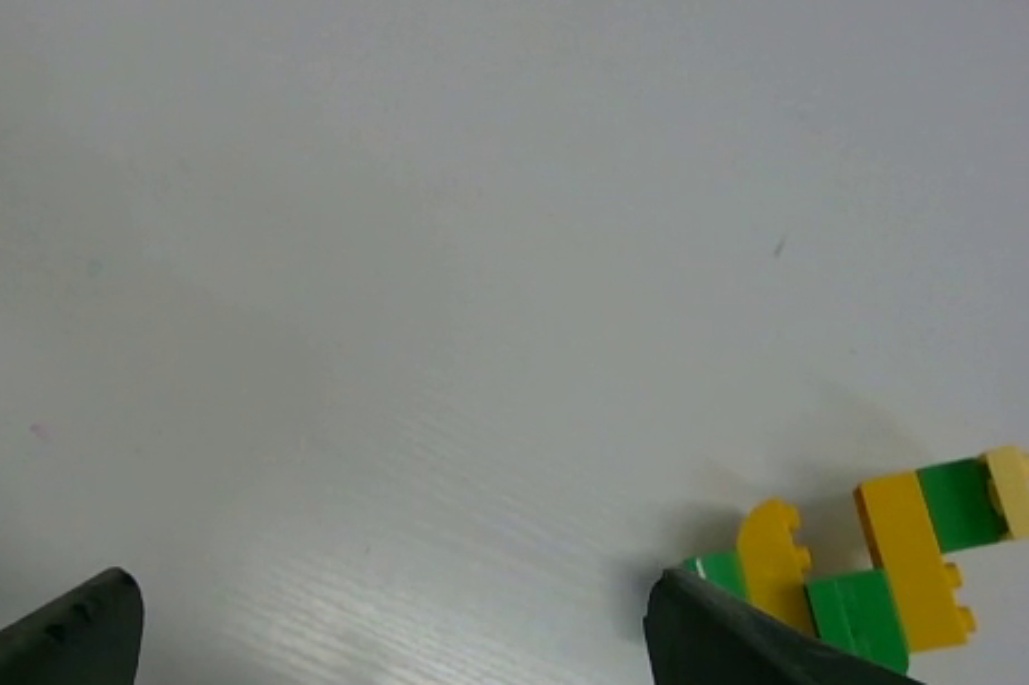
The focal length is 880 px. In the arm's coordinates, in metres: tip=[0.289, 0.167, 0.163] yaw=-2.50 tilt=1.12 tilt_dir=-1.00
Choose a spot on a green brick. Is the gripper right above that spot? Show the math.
Green brick: pixel (956, 489)
Going straight down, the gripper lands at: (322, 647)
Gap right in the picture ≈ 0.218 m
Gap up in the picture ≈ 0.051 m
Picture right, in the arm's axes = (cos(yaw), sin(yaw)) = (cos(-2.50), sin(-2.50)) = (-0.801, -0.598)
Picture up, in the arm's axes = (-sin(yaw), cos(yaw)) = (0.598, -0.801)
Move = gap right × picture right + gap up × picture up = 0.218 × (-0.801, -0.598) + 0.051 × (0.598, -0.801) = (-0.144, -0.171) m
Target = tip + move = (0.289, 0.167) + (-0.144, -0.171) = (0.145, -0.004) m
Distance to move = √((-0.144)² + (-0.171)²) = 0.224 m
Lined up (within 0.02 m)? 0.224 ≥ 0.02, so no
